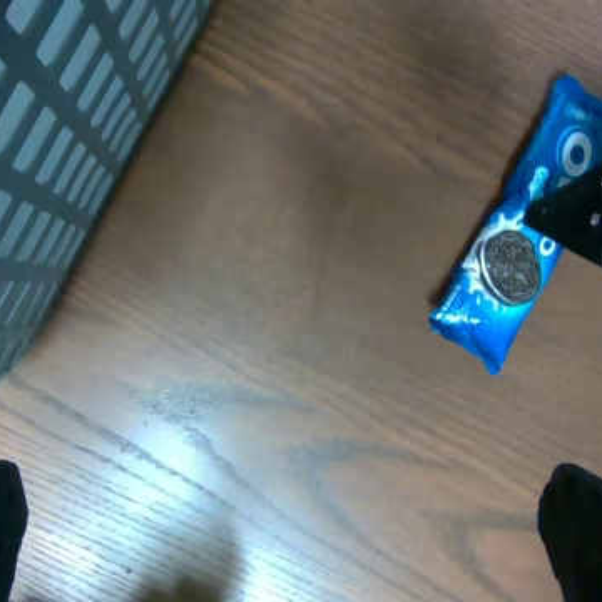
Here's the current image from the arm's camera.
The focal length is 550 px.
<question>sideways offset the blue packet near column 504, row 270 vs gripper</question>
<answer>5.6 in right.</answer>
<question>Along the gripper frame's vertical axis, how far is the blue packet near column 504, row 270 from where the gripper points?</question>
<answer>2.4 in down.</answer>
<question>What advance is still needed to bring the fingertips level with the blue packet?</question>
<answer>9.8 in.</answer>
